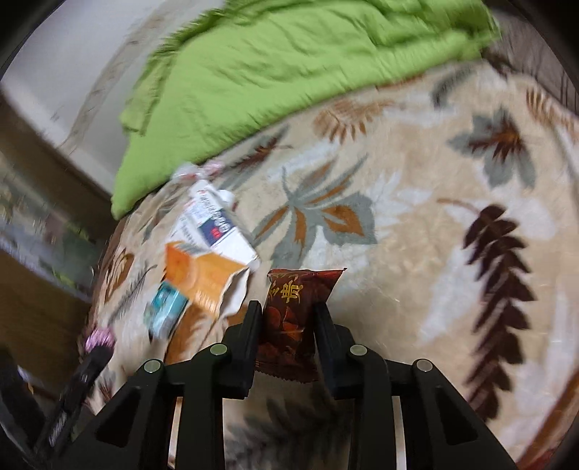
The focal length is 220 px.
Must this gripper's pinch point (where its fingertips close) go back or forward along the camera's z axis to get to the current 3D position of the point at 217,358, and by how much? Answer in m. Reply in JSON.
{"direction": "back", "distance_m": 0.057}

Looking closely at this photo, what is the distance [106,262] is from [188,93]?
1.859 feet

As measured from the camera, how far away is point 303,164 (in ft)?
0.883

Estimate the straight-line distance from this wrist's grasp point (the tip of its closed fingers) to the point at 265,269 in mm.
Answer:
88

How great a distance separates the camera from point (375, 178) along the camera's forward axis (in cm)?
19.4

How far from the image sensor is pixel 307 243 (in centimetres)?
20.4

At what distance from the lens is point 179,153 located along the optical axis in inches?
18.13

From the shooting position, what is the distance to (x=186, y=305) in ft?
0.801

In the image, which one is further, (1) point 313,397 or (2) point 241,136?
(2) point 241,136

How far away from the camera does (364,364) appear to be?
6.8 cm

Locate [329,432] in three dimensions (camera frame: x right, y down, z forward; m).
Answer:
(0.028, 0.118, 0.106)

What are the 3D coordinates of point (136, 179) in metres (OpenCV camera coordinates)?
(-0.428, -0.204, 0.512)

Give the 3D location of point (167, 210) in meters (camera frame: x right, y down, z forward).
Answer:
(-0.259, -0.086, 0.433)

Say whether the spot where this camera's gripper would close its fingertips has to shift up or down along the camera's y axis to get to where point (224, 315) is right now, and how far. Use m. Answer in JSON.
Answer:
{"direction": "down", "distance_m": 0.027}

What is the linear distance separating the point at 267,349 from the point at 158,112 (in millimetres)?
631

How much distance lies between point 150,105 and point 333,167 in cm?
56.4

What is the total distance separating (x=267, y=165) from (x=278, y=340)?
27.2 centimetres

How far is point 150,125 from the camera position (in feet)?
1.502

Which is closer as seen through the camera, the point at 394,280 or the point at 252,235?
the point at 394,280

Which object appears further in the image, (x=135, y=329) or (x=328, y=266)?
(x=135, y=329)

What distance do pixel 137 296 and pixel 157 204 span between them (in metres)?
0.260

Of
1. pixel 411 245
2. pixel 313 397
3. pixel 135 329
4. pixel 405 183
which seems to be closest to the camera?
pixel 313 397

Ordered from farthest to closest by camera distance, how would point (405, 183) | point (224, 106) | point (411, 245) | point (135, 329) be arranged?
point (224, 106) > point (135, 329) > point (405, 183) > point (411, 245)

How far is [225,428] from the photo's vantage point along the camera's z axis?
13.7cm

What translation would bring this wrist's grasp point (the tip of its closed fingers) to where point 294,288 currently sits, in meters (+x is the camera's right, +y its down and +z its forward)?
(0.003, -0.017, -0.016)

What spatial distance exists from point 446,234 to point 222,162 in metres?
0.397

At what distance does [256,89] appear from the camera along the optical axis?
0.393 meters
